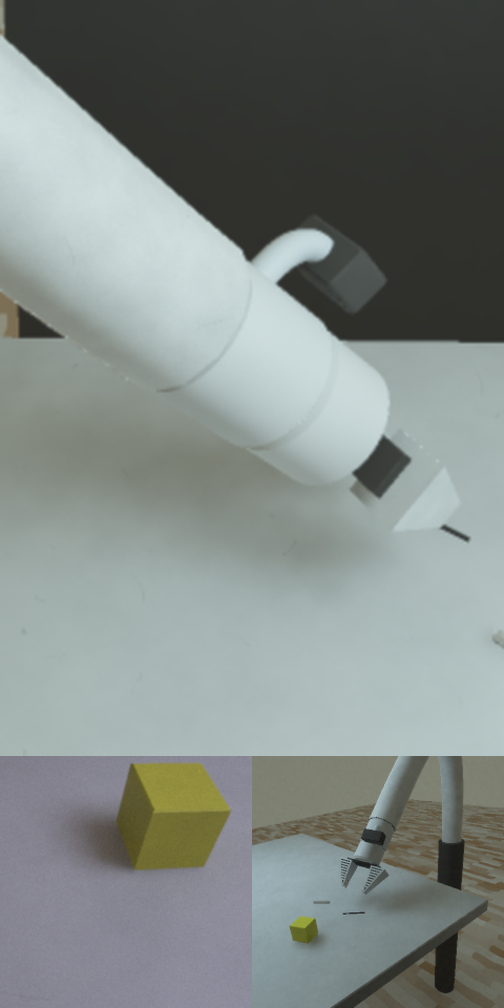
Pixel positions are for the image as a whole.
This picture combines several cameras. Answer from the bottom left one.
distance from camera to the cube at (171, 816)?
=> About 193 mm from the camera.
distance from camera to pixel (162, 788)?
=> About 200 mm from the camera.
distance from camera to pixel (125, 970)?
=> About 174 mm from the camera.
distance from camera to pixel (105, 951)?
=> About 178 mm from the camera.
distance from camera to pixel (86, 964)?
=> About 172 mm from the camera.
